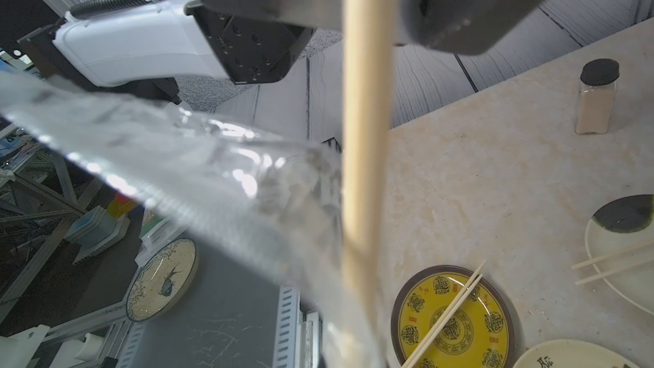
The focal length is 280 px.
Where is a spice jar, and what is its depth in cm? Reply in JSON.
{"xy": [601, 71], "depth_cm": 40.3}
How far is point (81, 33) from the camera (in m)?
0.25
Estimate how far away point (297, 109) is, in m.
0.68
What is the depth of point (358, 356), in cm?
7.2
